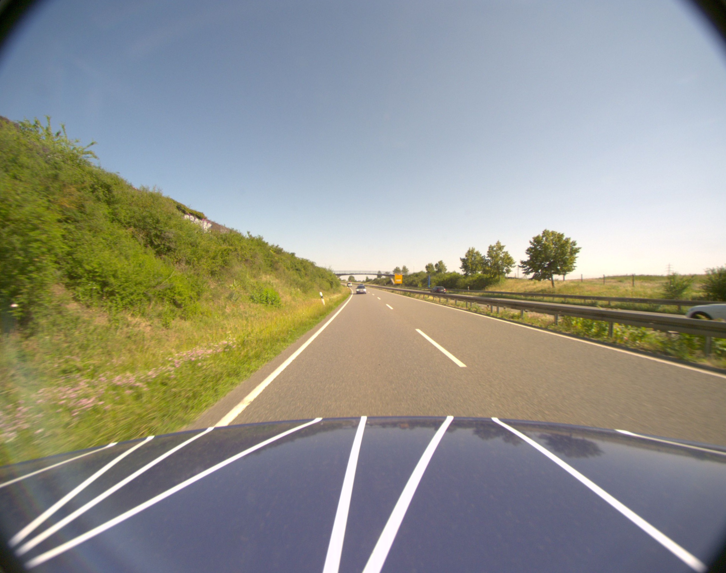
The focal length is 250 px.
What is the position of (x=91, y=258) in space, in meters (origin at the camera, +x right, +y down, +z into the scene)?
(-8.50, -0.94, 7.94)

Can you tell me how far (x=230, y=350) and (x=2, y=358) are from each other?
3.60 meters

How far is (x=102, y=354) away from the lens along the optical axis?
593cm

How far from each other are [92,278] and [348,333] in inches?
304

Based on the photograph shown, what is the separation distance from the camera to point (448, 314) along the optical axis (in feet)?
44.5

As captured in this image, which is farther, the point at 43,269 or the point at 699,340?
the point at 699,340

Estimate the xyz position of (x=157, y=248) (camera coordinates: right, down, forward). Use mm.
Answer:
(-9929, -1970, 12234)

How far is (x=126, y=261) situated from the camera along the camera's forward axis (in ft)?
32.1

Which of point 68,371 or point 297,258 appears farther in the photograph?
point 297,258

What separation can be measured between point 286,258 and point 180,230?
22.0 m

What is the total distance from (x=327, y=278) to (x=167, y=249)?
45.1 meters

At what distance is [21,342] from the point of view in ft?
16.8

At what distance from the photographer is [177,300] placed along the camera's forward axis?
30.3 ft

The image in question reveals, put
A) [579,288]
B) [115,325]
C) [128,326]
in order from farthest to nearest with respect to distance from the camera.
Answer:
[579,288] → [128,326] → [115,325]

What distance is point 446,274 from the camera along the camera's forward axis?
251ft

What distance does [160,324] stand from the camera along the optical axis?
8.23 metres

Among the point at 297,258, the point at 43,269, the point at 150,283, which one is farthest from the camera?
the point at 297,258

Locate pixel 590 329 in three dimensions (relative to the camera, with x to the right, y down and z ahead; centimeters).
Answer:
(648, 114, 731)

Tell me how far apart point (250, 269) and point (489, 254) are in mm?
41209

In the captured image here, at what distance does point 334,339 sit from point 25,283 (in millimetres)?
6676

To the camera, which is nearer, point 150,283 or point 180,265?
point 150,283

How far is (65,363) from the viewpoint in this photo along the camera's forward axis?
5173 millimetres

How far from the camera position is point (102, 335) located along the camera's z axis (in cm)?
646
